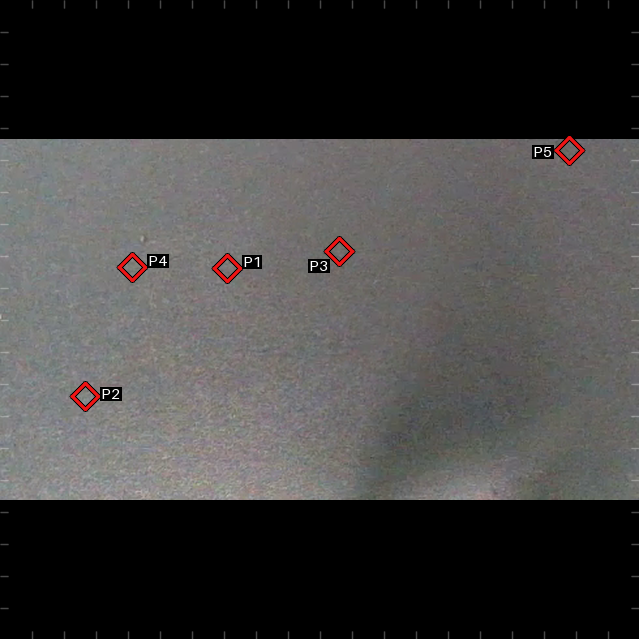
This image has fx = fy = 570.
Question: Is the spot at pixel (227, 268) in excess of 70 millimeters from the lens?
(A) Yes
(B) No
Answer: A

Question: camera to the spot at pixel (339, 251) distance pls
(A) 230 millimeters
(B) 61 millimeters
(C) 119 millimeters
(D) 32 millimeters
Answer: C

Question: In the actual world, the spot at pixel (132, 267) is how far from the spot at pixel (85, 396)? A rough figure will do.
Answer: 31 millimeters

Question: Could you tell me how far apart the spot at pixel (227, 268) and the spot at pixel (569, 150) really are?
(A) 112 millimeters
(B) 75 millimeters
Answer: B

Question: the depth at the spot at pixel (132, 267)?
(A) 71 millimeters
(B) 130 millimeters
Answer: B

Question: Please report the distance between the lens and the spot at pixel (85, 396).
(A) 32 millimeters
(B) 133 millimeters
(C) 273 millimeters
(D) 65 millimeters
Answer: B

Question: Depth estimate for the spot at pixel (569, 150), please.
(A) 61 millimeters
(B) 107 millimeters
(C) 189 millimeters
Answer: B

